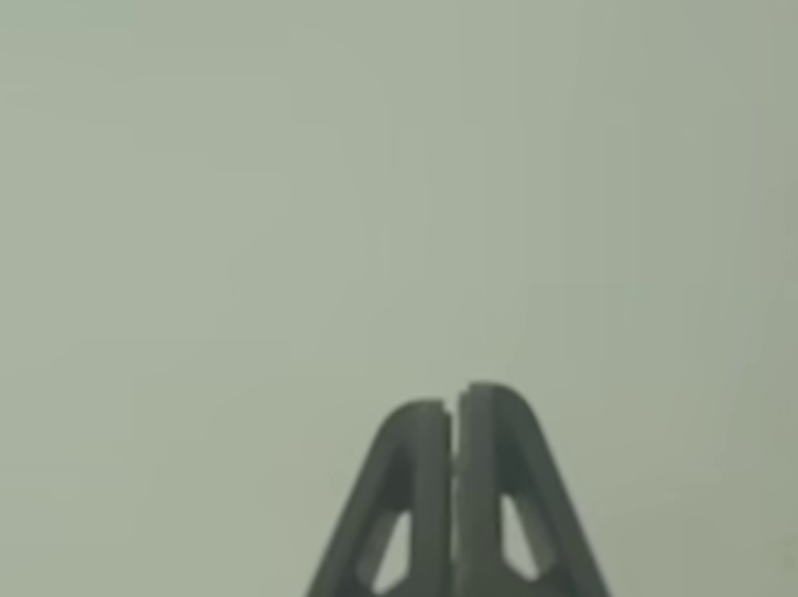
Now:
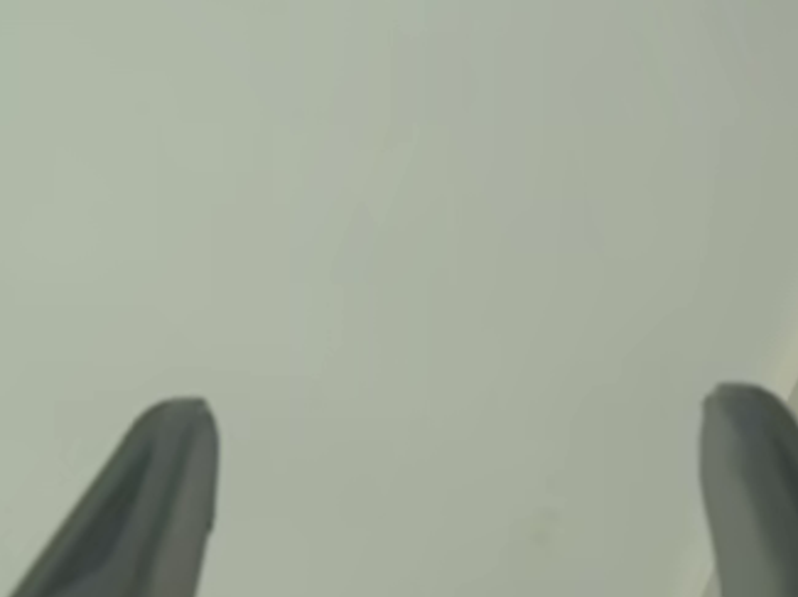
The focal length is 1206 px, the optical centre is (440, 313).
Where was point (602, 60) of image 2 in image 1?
[797, 78]
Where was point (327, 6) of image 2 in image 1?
[517, 66]
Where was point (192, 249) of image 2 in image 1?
[413, 315]
